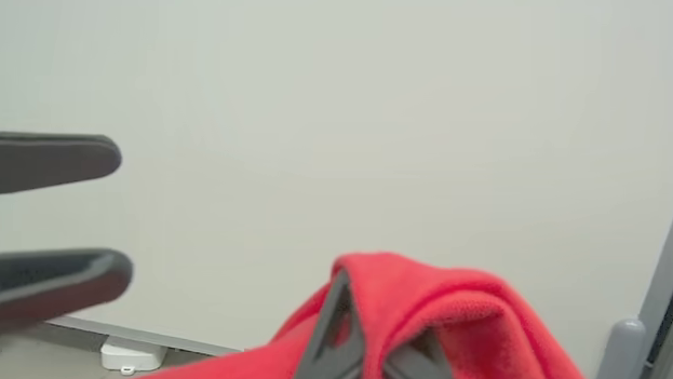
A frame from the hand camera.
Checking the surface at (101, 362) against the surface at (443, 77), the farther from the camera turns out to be the surface at (101, 362).
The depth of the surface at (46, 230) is 0.805 m.
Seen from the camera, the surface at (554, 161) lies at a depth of 0.585 m.
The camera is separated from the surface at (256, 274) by 0.739 m.
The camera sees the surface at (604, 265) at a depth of 0.608 m.
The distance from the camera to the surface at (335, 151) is 0.649 m.
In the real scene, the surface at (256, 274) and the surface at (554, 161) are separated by 0.417 m, point to point.
